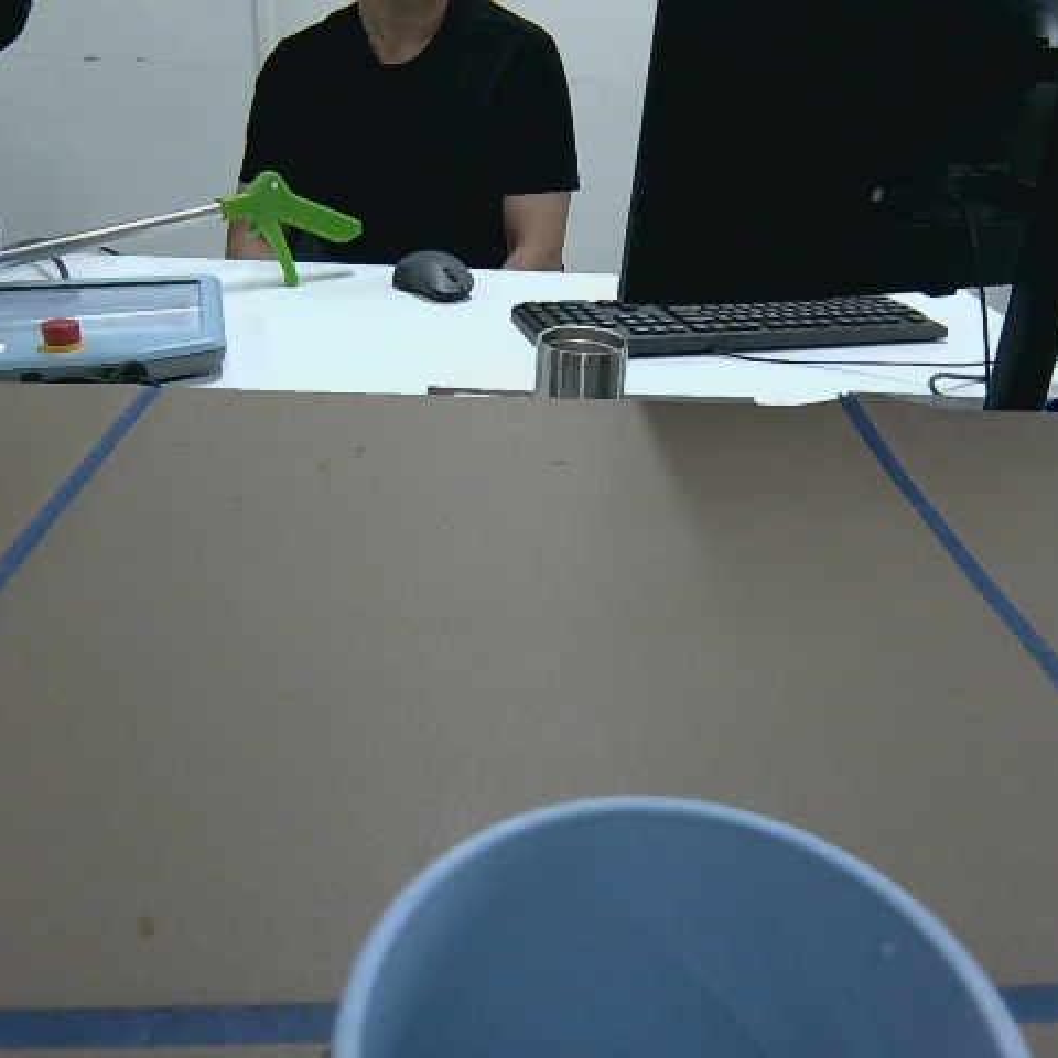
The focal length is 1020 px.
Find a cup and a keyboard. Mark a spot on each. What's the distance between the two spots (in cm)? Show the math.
Cup: at (583, 362), depth ≈ 61.9 cm
Keyboard: at (871, 318), depth ≈ 108.1 cm
Gap in the image plane ≈ 33.8 cm
Depth gap = 108.1 − 61.9 = 46.2 cm
Distance = √(gap in the image plane² + depth gap²) = √(33.8² + 46.2²) = 57.2 cm
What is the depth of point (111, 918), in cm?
25.7
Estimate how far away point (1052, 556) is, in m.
0.458
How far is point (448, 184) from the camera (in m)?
1.418
